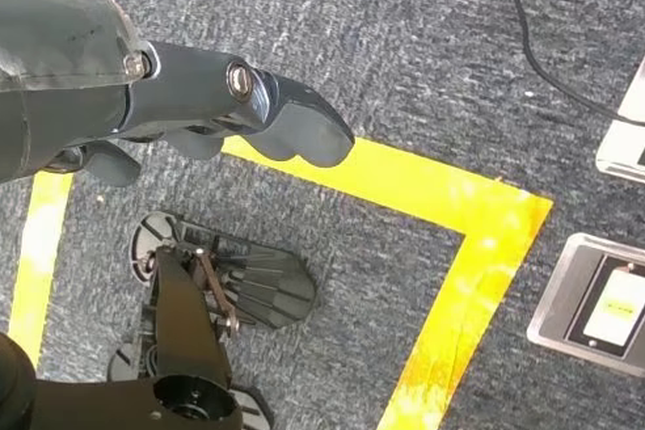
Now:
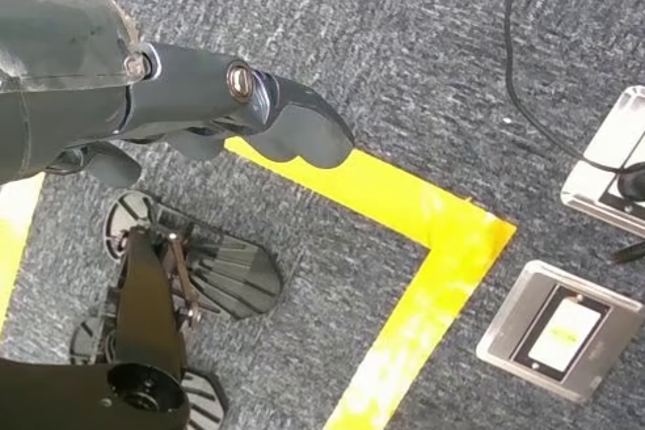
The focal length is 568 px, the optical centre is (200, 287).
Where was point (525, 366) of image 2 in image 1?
[581, 344]
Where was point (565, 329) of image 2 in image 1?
[620, 301]
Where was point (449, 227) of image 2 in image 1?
[482, 210]
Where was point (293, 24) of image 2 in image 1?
[297, 26]
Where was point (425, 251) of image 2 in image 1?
[460, 237]
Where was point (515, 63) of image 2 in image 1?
[530, 35]
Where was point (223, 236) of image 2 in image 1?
[250, 246]
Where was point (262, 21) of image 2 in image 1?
[266, 28]
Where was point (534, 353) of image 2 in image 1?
[589, 330]
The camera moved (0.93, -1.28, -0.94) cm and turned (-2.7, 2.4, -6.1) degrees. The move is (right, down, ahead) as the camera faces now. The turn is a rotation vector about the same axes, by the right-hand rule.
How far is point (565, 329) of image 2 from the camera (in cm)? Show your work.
In image 1: (620, 301)
Lens distortion: small
With the camera's turn undone = (620, 301) rotated by (2.7, -2.4, 6.1) degrees = (581, 316)
Parallax in x = 581 - 565 = 16 px
Pixels from centre = 581 - 200 = 381 px
Depth = (focal length · move right - pixels from centre · move ahead) / parallax = (568 · 0.93 - 381 · (-0.94)) / 16 = (528.24 - (-358.14)) / 16 = 886.38 / 16 = 55.4 cm
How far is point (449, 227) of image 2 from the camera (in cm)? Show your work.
In image 1: (482, 210)
Lens distortion: small
With the camera's turn undone = (482, 210) rotated by (2.7, -2.4, 6.1) degrees = (462, 213)
Parallax in y = 213 - 227 = -14 px
Pixels from centre = 213 - 287 = -74 px
Depth = (focal length · move down - pixels from centre · move ahead) / parallax = (568 · (-1.28) - (-74) · (-0.94)) / (-14) = (-727.04 - 69.56) / (-14) = -796.6 / (-14) = 56.9 cm
